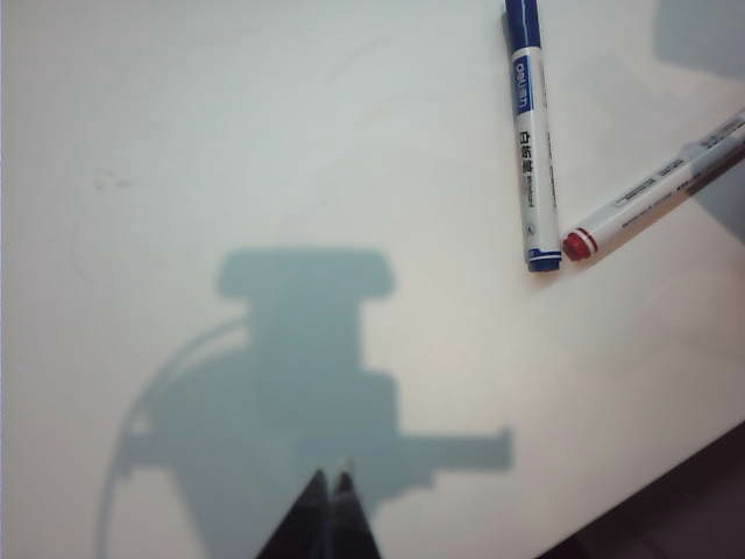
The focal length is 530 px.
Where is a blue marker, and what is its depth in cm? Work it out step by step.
Location: (531, 129)
Endpoints: (515, 137), (549, 134)
Apparent size = sqrt((549 - 515)^2 + (137 - 134)^2) = 34 px
Real size: about 1.6 cm
Distance from the camera = focal length * real size / apparent size = 530 * 1.6 / 34 = 24.9 cm
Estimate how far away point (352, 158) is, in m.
0.28
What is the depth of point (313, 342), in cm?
27.5
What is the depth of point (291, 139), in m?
0.28
